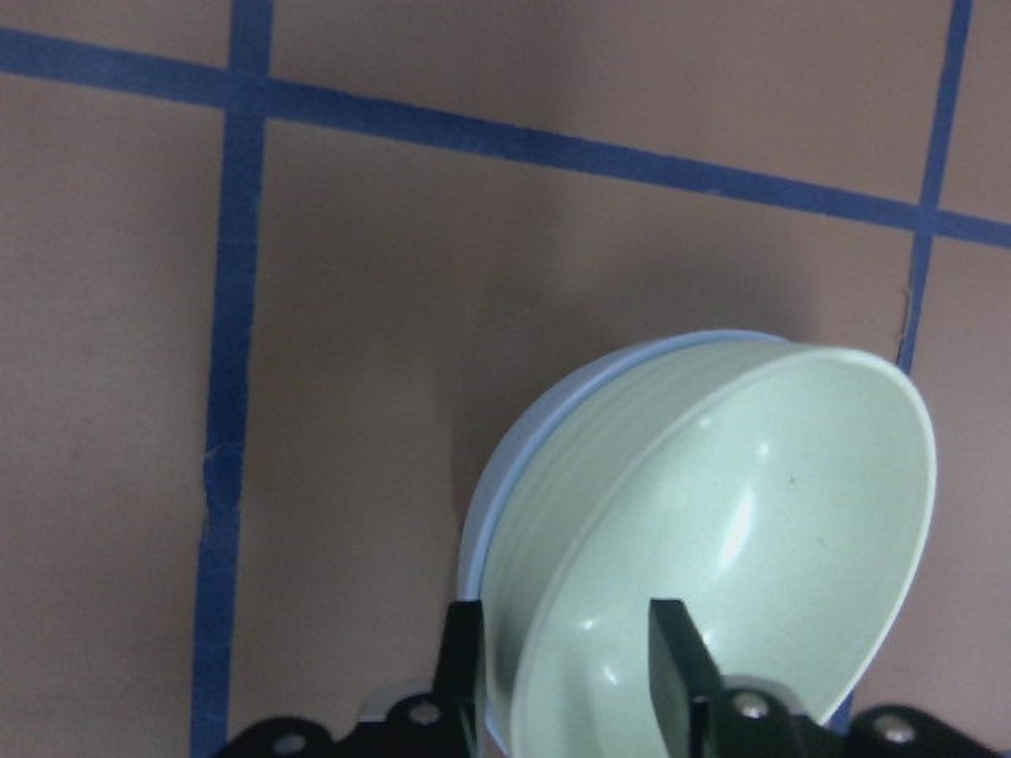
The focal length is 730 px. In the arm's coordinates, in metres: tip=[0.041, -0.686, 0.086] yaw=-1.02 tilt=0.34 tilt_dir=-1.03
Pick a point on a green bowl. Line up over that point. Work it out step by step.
Green bowl: at (746, 480)
Where the gripper would land: (474, 542)
Gap right in the image: about 0.085 m
Gap up in the image: about 0.016 m
Image right, in the arm's axes = (cos(yaw), sin(yaw)) = (cos(-1.02), sin(-1.02)) = (0.523, -0.852)
Image up, in the arm's axes = (-sin(yaw), cos(yaw)) = (0.852, 0.523)
Move = gap right * image right + gap up * image up = 0.085 * (0.523, -0.852) + 0.016 * (0.852, 0.523) = (0.058, -0.064) m
Goal = tip + move = (0.041, -0.686) + (0.058, -0.064) = (0.099, -0.750) m
Distance to move = sqrt(0.058^2 + (-0.064)^2) = 0.086 m
Lined up before the move (within 0.02 m)? 0.086 >= 0.02, so no
